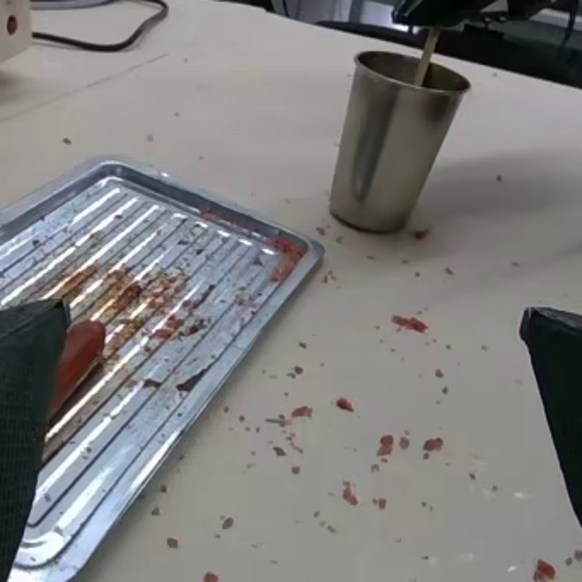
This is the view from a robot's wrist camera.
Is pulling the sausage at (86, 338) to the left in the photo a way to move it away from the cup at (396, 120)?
Yes
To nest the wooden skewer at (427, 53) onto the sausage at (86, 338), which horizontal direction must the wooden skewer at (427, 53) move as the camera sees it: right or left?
Left
